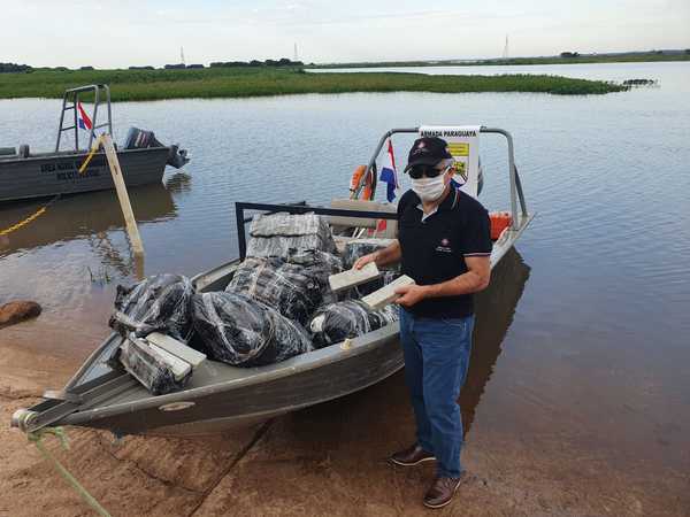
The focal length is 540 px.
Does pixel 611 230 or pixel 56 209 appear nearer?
pixel 611 230

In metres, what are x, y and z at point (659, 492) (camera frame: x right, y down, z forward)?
(2.11, 1.57, 3.60)

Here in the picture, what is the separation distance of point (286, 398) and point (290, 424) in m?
0.81

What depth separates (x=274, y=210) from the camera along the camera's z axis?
502 centimetres

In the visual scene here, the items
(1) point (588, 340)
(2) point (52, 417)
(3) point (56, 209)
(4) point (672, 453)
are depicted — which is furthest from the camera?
(3) point (56, 209)

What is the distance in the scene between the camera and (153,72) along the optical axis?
70.4 m

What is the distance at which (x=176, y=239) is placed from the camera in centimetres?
962

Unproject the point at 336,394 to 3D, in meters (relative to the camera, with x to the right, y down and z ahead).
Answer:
(-0.06, 0.94, 3.70)

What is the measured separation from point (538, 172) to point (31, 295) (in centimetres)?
1146

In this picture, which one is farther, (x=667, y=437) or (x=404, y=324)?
(x=667, y=437)

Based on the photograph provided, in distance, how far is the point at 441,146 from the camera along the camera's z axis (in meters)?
2.81

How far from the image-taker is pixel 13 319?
20.0 ft

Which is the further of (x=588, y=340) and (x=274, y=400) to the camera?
(x=588, y=340)

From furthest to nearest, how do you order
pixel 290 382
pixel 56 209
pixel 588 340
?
pixel 56 209, pixel 588 340, pixel 290 382

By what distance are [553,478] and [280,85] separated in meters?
46.3

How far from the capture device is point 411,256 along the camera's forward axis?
3016 millimetres

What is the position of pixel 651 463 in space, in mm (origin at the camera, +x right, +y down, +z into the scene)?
(2231, 1494, 3902)

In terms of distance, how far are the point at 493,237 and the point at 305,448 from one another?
4.54m

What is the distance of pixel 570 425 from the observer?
14.4 feet

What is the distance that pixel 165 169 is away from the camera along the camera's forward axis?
1474 cm

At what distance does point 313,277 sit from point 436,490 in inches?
69.3

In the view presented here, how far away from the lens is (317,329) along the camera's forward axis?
3.76 meters

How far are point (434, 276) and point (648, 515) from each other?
7.02 ft
